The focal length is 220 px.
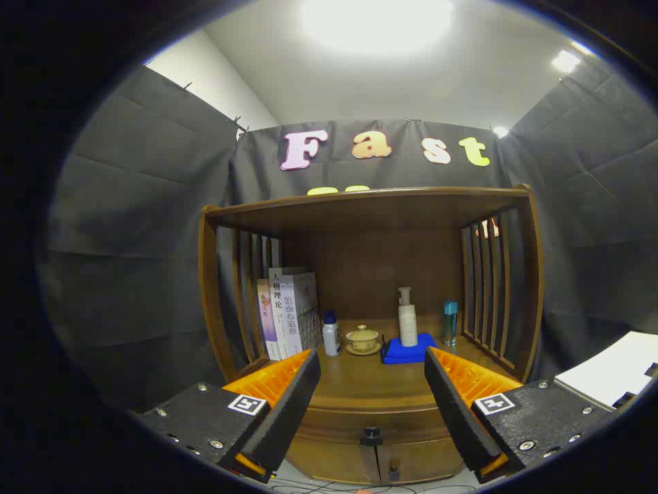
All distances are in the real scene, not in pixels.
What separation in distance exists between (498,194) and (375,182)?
959 mm

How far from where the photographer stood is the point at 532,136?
28.53 inches

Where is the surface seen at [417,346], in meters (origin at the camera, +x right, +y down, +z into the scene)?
(0.205, 0.279, 0.467)

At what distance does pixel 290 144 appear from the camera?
1254 mm

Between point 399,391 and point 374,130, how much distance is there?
147.0 centimetres

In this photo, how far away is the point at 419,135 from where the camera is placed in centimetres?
118.4

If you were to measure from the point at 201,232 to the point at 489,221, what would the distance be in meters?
0.55

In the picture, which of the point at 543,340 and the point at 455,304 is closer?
the point at 455,304

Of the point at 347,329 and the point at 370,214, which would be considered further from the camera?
the point at 347,329

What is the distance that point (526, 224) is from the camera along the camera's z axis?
0.25 metres

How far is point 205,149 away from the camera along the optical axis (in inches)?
38.56

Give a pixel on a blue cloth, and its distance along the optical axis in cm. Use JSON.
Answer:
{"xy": [410, 351], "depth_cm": 43.9}

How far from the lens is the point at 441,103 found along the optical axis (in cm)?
164.4

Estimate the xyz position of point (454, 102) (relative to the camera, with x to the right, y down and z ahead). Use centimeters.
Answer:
(115.0, -172.7, 154.3)

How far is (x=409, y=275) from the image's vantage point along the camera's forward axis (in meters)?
0.59

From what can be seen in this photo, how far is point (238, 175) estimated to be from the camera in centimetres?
114.6

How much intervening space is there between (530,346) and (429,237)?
0.44 m

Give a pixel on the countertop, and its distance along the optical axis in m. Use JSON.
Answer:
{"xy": [365, 384], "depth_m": 0.349}

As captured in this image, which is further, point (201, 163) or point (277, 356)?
point (201, 163)
